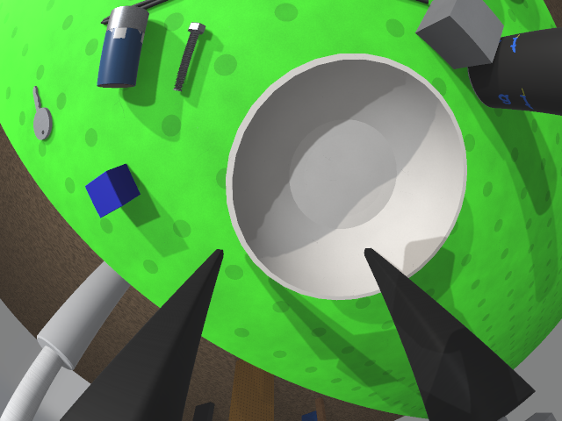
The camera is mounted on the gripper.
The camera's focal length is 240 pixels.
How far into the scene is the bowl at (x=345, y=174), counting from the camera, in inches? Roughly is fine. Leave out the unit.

6

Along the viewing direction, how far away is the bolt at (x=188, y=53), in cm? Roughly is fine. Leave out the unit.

11

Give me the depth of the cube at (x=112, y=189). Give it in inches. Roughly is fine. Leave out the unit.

5

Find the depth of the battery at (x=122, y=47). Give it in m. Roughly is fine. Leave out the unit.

0.09

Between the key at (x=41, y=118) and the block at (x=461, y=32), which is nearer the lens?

block

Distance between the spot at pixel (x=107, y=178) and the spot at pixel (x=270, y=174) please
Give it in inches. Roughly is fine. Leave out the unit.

4

